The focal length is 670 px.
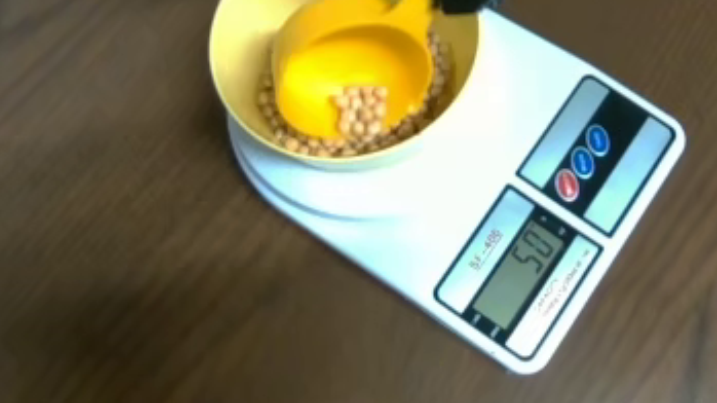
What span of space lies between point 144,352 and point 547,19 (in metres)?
0.281

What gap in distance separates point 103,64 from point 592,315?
12.14 inches

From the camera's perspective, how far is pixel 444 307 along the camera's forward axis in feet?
0.998

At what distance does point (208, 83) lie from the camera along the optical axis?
1.281 feet

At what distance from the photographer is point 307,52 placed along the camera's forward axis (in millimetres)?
266

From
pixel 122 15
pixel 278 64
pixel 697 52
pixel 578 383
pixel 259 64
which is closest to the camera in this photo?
pixel 278 64

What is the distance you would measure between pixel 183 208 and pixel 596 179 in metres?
0.214

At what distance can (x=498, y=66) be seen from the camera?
13.46 inches

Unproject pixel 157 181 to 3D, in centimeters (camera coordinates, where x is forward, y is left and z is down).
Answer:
(37.2, 10.9, -1.0)

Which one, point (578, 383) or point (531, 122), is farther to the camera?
point (531, 122)

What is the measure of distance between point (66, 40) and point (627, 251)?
1.127 ft

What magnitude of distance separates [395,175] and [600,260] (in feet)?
0.344

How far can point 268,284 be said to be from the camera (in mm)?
342

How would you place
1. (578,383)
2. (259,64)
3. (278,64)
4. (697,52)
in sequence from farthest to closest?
(697,52) > (259,64) > (578,383) > (278,64)

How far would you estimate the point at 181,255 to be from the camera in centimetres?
35.4

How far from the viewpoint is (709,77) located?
13.80 inches

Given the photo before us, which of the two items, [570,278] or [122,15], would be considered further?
[122,15]

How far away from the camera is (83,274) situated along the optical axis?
0.358 meters

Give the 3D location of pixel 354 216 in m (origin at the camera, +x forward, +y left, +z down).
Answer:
(0.317, 0.002, 0.008)

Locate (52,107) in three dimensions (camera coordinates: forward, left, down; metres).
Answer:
(0.399, 0.176, -0.053)

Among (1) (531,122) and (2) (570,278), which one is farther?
(1) (531,122)

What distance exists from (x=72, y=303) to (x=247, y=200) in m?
0.105

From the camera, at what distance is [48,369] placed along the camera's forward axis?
1.121 ft
